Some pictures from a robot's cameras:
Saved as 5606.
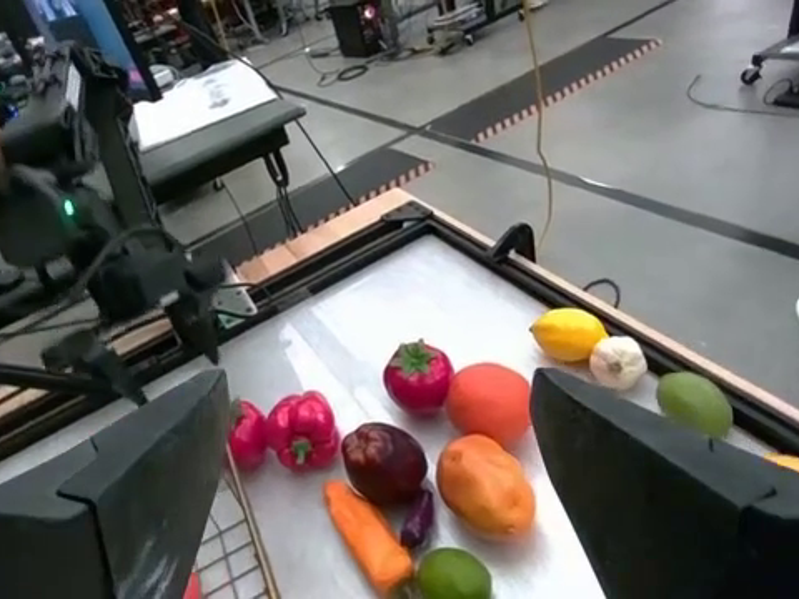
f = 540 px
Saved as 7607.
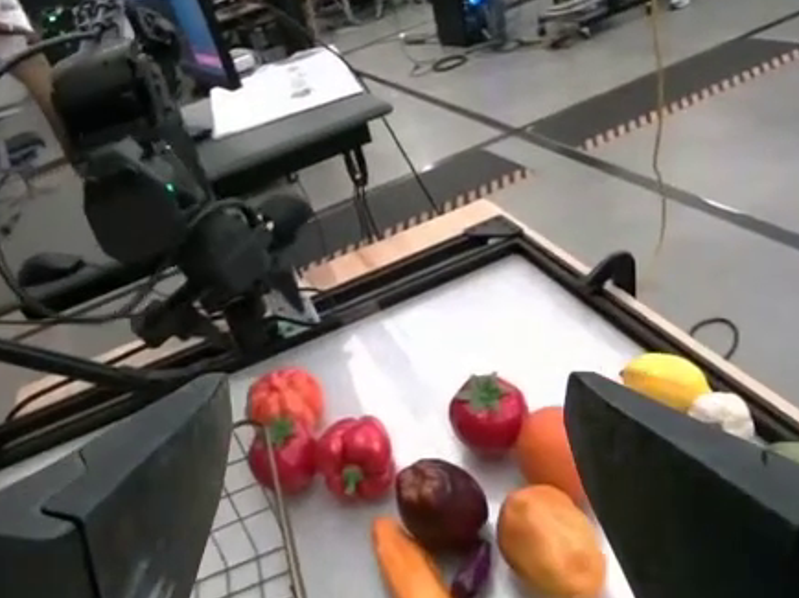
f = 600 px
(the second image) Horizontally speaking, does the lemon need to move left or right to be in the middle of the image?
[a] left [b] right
a
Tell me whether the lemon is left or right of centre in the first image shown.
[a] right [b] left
a
